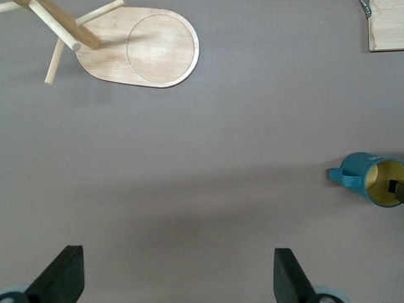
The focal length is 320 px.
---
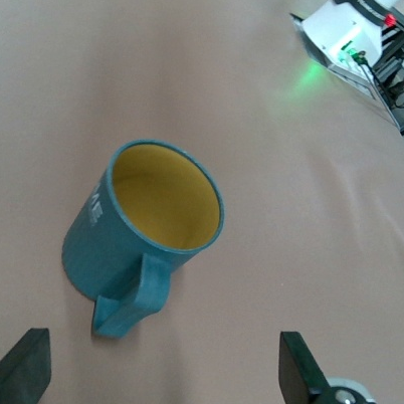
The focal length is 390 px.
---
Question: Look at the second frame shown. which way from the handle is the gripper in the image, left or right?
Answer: right

